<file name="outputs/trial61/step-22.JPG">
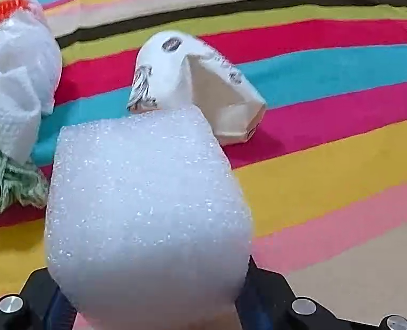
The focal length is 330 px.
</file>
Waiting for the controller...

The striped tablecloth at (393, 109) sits 22 centimetres from the camera.
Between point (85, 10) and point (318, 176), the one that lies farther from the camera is point (85, 10).
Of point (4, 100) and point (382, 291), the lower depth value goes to point (382, 291).
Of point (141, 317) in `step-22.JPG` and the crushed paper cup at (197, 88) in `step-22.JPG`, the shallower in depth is point (141, 317) in `step-22.JPG`.
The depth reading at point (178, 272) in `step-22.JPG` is 8 centimetres.
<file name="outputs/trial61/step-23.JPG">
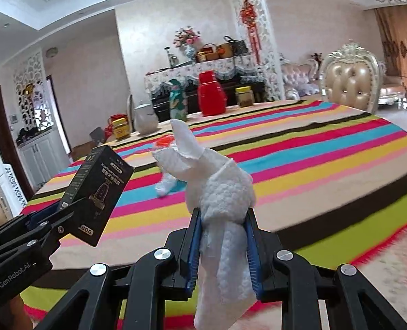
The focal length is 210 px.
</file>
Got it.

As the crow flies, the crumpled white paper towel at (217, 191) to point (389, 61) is 608 centimetres.
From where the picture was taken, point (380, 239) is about 17 centimetres away.
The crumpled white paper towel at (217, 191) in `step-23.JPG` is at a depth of 11 centimetres.
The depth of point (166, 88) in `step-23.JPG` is 263 centimetres.
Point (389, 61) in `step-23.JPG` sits 319 centimetres from the camera.
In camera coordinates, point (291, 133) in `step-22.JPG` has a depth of 21 centimetres.
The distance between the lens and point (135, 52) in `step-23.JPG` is 268 centimetres.
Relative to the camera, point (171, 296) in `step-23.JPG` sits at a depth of 7 centimetres.
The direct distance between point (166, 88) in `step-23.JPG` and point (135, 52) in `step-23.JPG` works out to 83 centimetres.
